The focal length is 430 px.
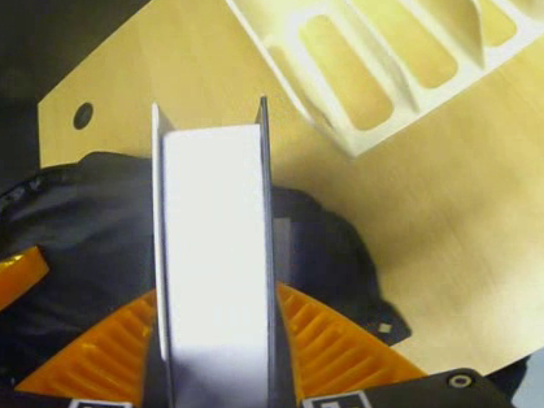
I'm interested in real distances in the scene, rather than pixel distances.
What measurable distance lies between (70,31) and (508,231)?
72.7 centimetres

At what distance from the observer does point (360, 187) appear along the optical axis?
1.350 feet

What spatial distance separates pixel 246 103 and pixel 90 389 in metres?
0.456

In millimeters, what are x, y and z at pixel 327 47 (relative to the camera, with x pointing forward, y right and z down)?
(445, 69, -198)

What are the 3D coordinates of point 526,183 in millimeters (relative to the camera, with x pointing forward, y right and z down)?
(329, 231, -6)

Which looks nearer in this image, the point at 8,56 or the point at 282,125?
the point at 282,125

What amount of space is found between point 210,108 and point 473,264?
1.245ft

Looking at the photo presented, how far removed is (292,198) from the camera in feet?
1.403

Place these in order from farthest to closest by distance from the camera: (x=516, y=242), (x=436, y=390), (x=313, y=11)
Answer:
(x=313, y=11) > (x=516, y=242) > (x=436, y=390)

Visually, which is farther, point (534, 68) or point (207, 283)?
point (534, 68)

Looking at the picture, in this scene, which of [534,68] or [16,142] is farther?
[16,142]

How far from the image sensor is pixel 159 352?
10.8cm

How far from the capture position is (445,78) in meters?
0.377

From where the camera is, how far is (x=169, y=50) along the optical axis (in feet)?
1.930

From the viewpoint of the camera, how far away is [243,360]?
0.119m

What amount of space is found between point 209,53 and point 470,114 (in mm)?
366

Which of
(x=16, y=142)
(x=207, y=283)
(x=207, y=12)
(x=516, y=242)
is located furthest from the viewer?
(x=16, y=142)

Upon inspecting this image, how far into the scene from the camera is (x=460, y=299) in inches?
13.62

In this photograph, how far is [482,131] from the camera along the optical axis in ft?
1.166

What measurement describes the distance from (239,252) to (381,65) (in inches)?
14.40

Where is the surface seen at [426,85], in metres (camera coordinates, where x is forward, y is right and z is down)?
(0.387, 0.160, -0.126)

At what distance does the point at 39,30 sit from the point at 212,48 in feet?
1.047

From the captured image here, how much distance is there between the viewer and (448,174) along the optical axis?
0.369m
